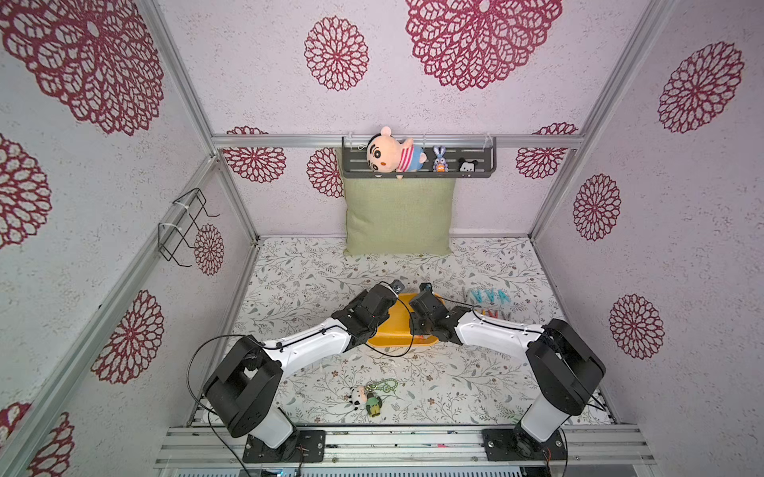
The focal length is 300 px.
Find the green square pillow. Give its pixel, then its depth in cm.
(387, 216), 103.1 cm
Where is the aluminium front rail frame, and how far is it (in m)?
(594, 445), 0.771 m
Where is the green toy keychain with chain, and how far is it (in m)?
(374, 403), 0.808 m
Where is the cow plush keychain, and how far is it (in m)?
(357, 397), 0.815 m
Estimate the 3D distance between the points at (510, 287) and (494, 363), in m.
0.31
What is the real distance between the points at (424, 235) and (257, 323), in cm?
65.1
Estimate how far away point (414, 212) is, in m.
1.01
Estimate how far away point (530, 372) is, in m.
0.88
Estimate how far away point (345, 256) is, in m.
1.17
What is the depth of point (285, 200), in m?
1.15
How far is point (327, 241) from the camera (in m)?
1.23
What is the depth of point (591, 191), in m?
0.96
